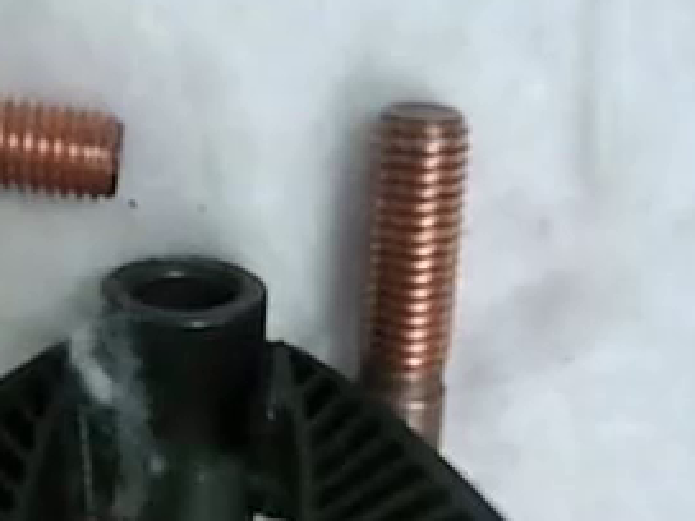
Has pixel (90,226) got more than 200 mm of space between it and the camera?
No.
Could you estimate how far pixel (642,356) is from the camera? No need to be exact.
~140 mm.
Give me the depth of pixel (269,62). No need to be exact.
~122 mm.
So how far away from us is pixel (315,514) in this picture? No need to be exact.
~105 mm.
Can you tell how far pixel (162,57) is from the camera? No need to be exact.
~121 mm.
